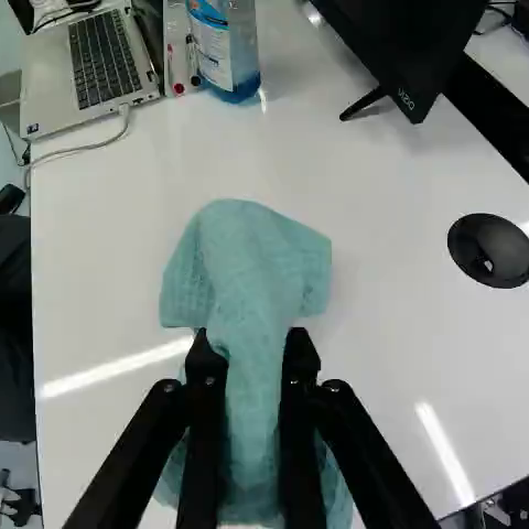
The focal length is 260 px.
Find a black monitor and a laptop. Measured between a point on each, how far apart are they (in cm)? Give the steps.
Black monitor: at (403, 50), depth ≈ 28.1 cm
Laptop: at (100, 58), depth ≈ 44.8 cm
Difference across the image ≈ 44.5 cm
Depth difference = 44.8 - 28.1 = 16.7 cm
Distance = sqrt(difference across the image^2 + depth difference^2) = sqrt(44.5^2 + 16.7^2) = 47.5 cm
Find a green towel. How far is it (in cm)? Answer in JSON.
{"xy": [256, 259], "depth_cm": 13.5}
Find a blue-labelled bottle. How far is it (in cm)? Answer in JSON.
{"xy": [224, 50], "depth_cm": 33.0}
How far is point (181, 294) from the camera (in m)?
0.169
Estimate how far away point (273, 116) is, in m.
0.381
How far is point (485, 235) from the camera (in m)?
0.286
